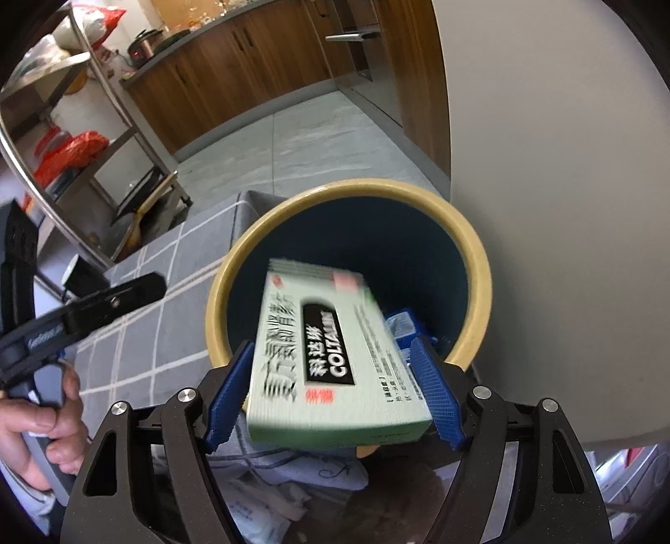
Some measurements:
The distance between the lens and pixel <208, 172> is 1133 mm.
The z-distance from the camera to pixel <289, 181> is 817 mm.
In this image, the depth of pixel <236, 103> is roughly 1270 mm.
